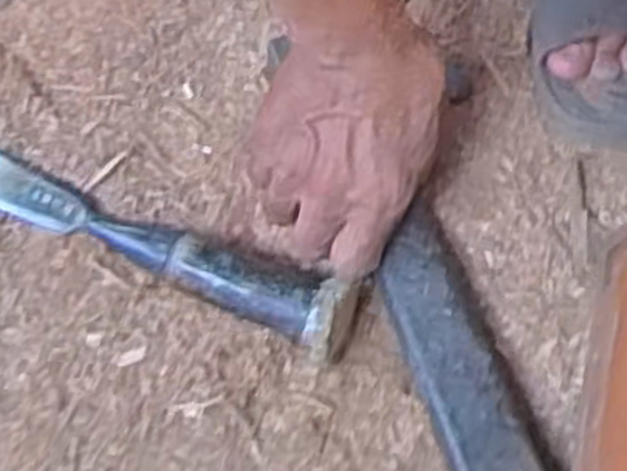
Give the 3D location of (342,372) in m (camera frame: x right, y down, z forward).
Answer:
(0.016, 0.070, 0.553)

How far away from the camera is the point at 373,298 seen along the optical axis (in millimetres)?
568

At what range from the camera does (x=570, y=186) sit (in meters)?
0.580

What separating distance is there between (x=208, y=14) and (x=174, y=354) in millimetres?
207

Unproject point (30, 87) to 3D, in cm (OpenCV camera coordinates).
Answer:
(-16.5, -8.7, 60.7)

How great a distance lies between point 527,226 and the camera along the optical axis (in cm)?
57.7

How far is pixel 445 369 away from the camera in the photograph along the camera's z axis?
0.524 meters

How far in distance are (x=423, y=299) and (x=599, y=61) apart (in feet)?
0.611

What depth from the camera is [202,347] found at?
0.556 metres

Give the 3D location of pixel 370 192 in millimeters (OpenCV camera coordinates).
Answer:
(29, -22, 514)

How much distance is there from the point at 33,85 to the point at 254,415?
231 mm

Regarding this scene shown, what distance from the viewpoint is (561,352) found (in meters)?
0.547

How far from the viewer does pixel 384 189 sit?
0.513 m

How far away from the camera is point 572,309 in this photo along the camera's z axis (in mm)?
557

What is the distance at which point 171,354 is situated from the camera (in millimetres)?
557
